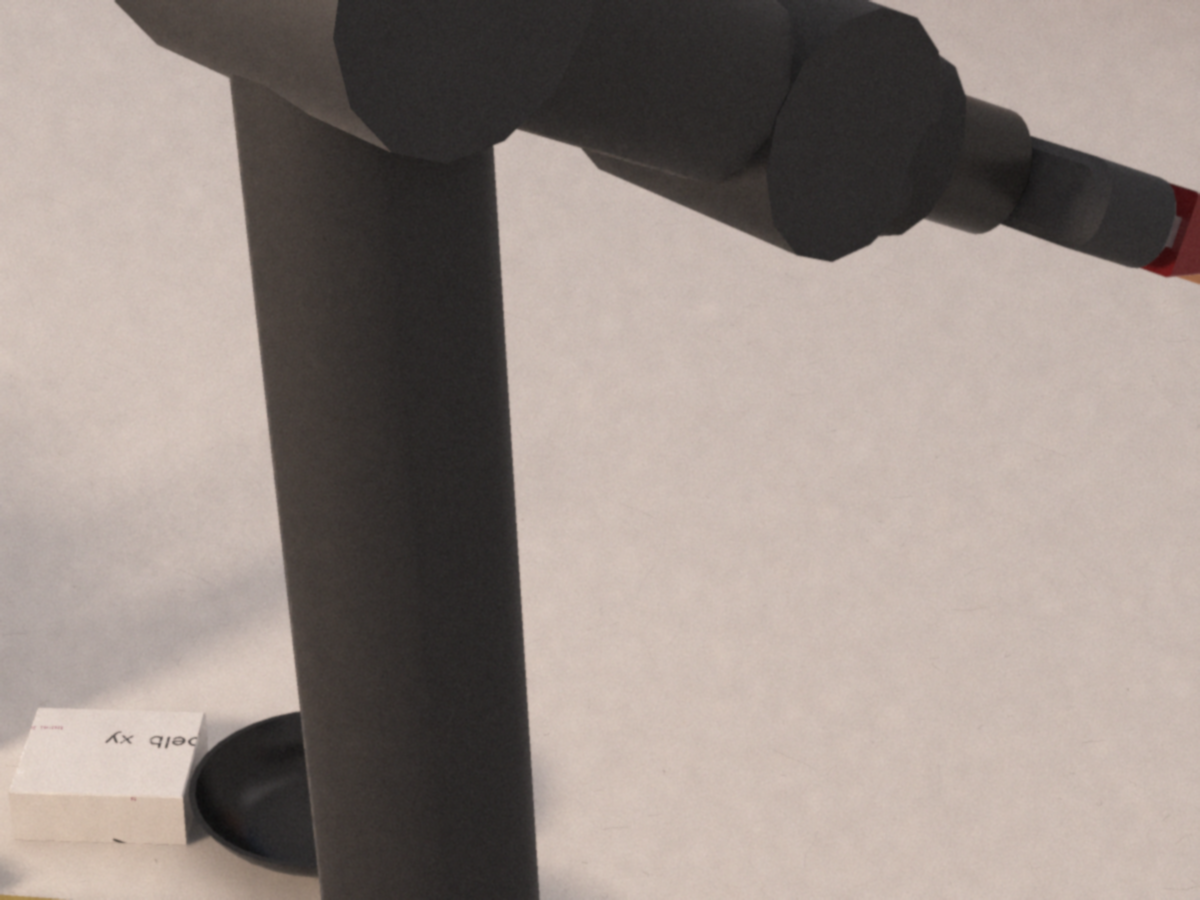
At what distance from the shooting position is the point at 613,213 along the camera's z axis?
2.007 metres

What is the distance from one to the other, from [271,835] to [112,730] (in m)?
0.097

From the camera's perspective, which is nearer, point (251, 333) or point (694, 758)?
point (694, 758)

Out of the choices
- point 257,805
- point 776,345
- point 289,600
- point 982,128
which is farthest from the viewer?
point 776,345

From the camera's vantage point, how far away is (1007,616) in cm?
157.8

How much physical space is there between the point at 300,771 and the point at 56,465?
0.346m

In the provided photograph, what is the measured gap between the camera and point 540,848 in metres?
1.400

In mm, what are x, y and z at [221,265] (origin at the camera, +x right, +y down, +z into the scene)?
(-244, -119, 1933)

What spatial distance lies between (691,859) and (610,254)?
644mm

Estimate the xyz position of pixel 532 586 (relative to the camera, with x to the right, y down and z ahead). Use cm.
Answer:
(-3.6, 7.3, 159.9)

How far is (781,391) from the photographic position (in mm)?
1792

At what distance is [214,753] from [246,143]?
0.644m

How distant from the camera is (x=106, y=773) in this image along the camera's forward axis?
1400mm

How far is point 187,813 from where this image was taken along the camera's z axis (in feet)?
4.591

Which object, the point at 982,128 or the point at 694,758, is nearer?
the point at 982,128

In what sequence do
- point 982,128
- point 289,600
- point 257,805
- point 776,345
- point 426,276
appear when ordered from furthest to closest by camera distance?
point 776,345, point 257,805, point 982,128, point 289,600, point 426,276

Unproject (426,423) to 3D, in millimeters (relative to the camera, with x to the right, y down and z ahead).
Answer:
(-49, -8, 853)

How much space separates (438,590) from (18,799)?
22.23 inches

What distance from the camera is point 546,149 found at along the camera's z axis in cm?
209.8

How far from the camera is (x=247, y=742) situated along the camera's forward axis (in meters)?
1.434

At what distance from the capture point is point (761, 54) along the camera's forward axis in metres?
0.996

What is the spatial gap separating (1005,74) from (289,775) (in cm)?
100.6
